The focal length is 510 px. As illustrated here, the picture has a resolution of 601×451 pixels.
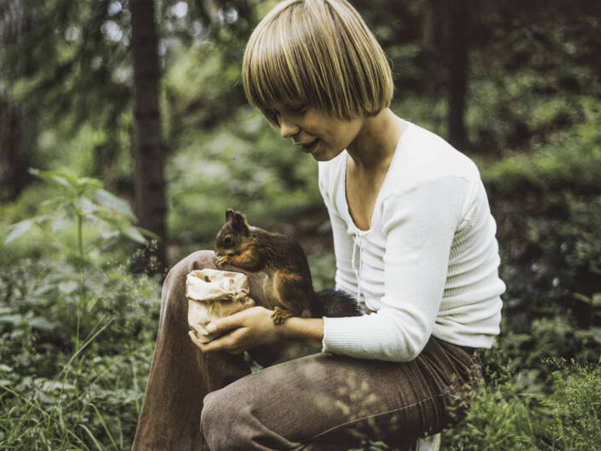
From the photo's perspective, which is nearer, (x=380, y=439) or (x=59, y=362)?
(x=380, y=439)

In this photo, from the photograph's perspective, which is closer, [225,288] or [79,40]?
[225,288]

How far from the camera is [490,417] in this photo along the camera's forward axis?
188 centimetres

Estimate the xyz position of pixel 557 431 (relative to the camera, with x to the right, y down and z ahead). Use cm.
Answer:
(83, 67, 167)

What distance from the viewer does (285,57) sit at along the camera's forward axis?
4.80 feet

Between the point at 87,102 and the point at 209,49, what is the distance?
1048 mm

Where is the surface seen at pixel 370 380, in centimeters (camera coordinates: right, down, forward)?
(21, 45, 151)

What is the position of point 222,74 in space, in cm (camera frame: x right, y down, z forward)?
(-64, -124, 418)

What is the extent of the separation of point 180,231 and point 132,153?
196 centimetres

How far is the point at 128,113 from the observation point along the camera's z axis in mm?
4185

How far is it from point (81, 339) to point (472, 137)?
16.6ft

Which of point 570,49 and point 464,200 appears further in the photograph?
point 570,49

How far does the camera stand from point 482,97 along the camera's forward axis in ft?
18.1

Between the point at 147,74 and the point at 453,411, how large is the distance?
268cm

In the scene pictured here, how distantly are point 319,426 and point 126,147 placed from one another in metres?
3.44

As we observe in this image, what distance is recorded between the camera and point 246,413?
4.61 ft

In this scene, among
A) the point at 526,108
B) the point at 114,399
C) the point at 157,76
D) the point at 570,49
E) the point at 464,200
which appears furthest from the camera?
the point at 526,108

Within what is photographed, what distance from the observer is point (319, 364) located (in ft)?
5.03

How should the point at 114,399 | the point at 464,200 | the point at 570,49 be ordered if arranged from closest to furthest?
the point at 464,200, the point at 114,399, the point at 570,49

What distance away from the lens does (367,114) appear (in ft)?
5.28

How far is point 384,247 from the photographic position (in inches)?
64.7

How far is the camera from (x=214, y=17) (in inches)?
153

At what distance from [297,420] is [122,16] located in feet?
10.4
